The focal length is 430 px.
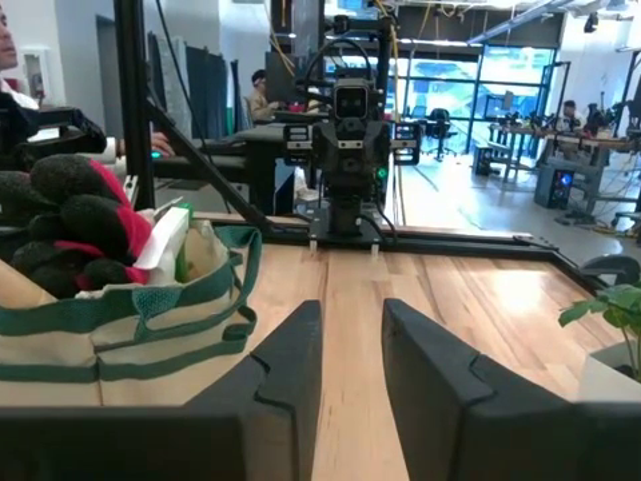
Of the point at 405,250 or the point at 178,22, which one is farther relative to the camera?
the point at 178,22

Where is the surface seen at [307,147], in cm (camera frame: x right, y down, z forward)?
(-1.8, -12.8, 59.7)

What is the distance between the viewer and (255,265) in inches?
12.09

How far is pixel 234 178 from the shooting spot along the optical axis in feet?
4.184

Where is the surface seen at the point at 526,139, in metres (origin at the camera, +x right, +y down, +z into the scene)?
(2.522, -1.235, 5.326)

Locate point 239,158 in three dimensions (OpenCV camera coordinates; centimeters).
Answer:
(-24.3, -24.6, 129.7)

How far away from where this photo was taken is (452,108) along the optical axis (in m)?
5.353

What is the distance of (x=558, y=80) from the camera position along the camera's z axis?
16.397 ft

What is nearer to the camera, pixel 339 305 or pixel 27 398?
pixel 27 398

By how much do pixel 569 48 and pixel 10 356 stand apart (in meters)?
5.961

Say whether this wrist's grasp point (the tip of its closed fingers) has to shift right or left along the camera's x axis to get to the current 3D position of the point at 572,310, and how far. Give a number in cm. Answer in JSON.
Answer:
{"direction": "right", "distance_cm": 19.4}

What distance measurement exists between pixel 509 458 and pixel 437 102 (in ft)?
18.912

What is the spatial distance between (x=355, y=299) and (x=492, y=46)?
5485 millimetres

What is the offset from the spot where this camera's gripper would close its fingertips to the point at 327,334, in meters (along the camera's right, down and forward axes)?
(-0.001, 0.086, 0.376)

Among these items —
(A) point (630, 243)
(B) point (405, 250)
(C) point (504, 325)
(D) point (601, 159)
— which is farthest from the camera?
(D) point (601, 159)

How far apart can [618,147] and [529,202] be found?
108.8cm

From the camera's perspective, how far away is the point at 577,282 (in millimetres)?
670

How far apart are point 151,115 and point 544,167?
5270mm

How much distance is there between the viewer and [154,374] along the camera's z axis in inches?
9.86

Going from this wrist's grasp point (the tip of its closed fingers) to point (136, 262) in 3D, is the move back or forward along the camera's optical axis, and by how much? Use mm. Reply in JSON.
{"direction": "forward", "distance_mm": 159}

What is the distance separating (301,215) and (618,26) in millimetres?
5468

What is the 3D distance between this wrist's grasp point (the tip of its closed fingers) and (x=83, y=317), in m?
0.179

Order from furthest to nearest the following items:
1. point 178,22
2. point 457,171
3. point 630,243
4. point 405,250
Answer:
point 457,171 → point 178,22 → point 630,243 → point 405,250

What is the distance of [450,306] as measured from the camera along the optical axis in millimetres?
571

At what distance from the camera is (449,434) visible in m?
0.068

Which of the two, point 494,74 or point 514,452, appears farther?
point 494,74

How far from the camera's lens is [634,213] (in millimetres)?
4217
